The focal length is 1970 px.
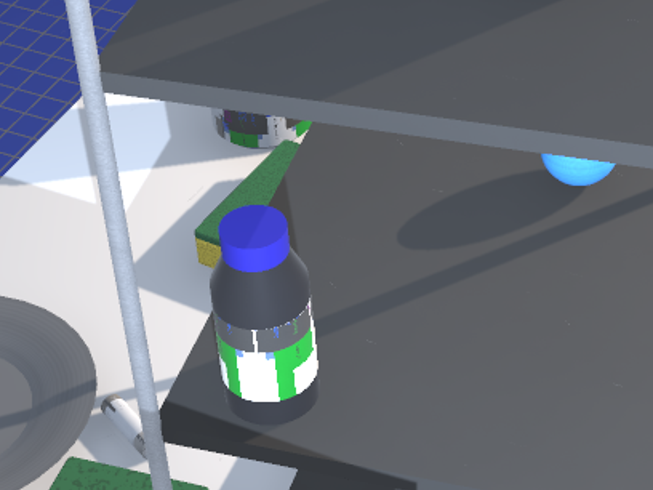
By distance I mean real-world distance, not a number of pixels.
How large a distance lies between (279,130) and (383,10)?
1.962 ft

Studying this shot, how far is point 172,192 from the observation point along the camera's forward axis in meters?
1.372

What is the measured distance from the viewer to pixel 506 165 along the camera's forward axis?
103.2 centimetres

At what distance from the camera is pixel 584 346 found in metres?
0.925

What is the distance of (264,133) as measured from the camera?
4.550 ft

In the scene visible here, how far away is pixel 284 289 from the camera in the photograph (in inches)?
33.67

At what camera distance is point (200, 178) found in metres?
1.382

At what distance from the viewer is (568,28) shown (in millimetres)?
774

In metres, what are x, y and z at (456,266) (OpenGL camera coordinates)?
(0.064, -0.011, -0.974)

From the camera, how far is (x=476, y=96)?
74.4 cm

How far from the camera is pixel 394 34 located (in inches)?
30.67

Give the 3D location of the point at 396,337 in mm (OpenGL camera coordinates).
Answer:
(33, -44, -939)

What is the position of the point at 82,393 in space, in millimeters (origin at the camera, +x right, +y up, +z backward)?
(-150, -91, -1206)
